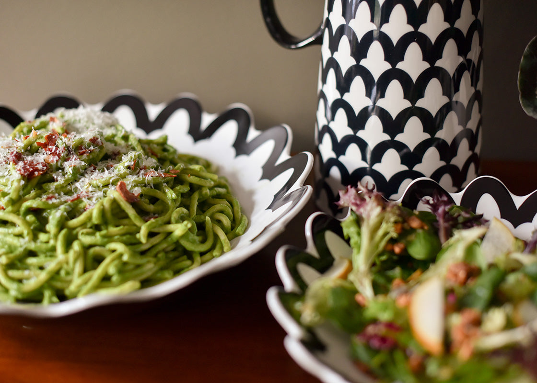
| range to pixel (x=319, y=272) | 556 millimetres |
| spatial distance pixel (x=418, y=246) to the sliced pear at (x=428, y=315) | 127 millimetres |
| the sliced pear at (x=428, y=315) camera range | 438 millimetres |
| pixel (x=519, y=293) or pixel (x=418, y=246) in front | Pixel (x=519, y=293) |
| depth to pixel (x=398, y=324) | 454 millimetres |
